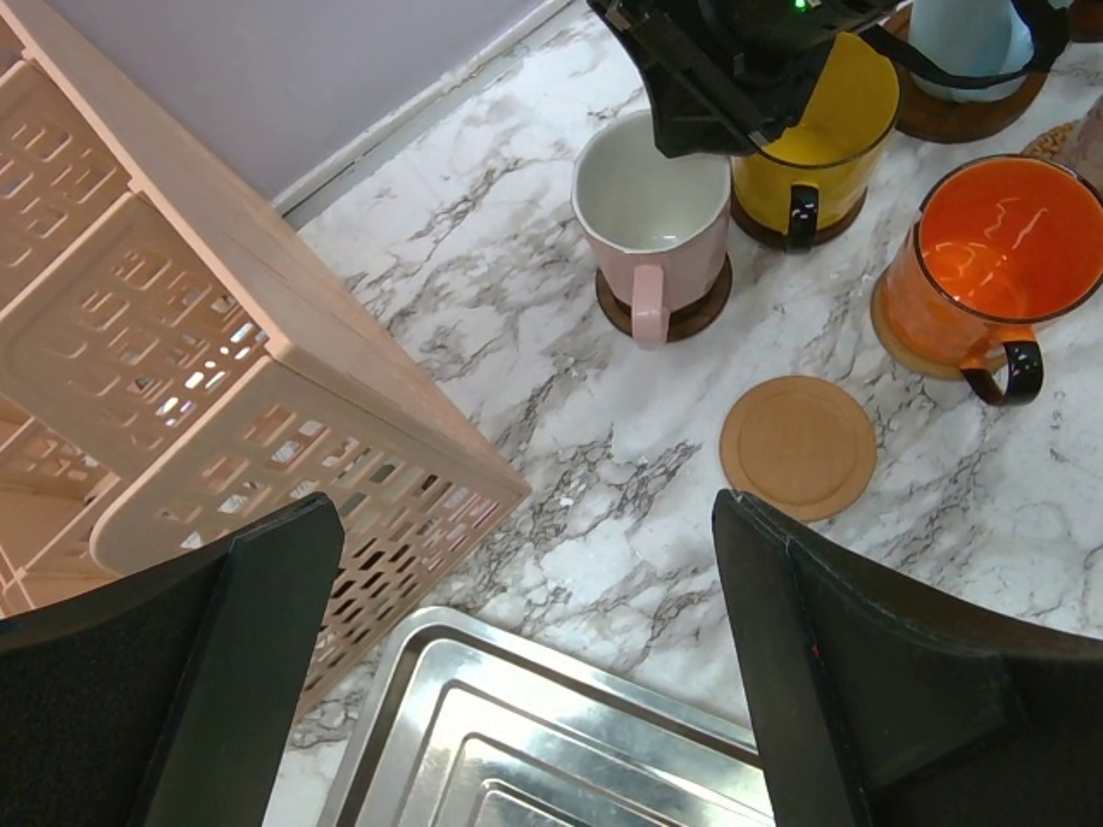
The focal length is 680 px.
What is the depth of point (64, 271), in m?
0.208
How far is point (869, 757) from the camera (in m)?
0.078
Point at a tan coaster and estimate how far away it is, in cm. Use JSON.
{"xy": [798, 443], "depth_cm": 40.7}
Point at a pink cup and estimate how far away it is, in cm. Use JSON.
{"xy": [648, 207], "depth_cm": 38.4}
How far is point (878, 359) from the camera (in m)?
0.415
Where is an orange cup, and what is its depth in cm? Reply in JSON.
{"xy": [1002, 254], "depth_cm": 39.3}
